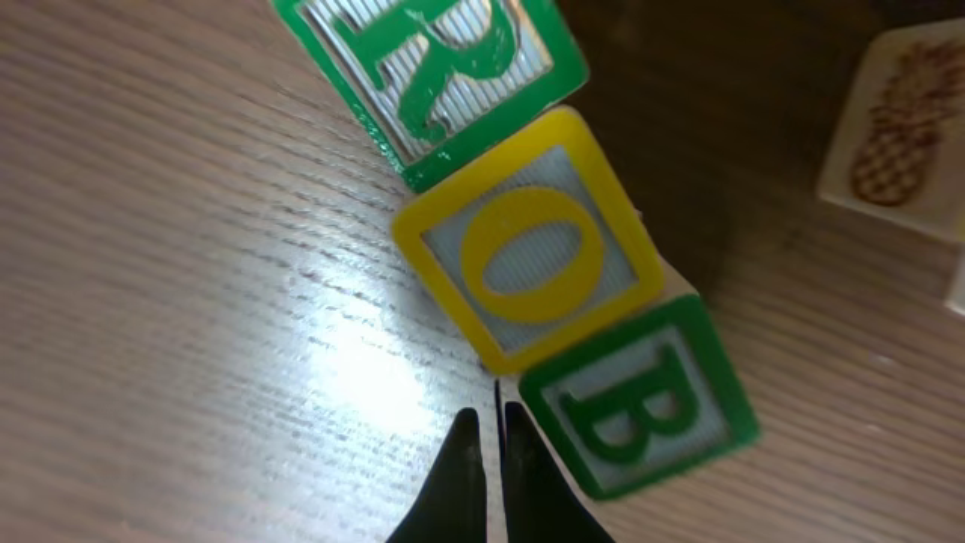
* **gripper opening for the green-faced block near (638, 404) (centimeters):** 3
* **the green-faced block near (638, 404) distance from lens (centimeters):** 7
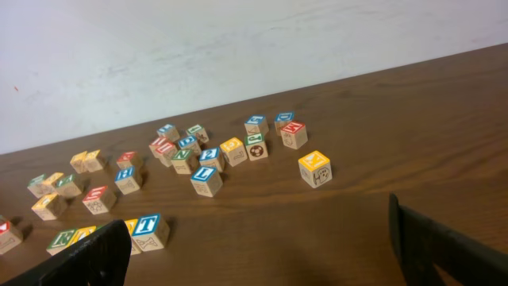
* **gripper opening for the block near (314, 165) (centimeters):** 4
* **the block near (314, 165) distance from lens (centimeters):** 32
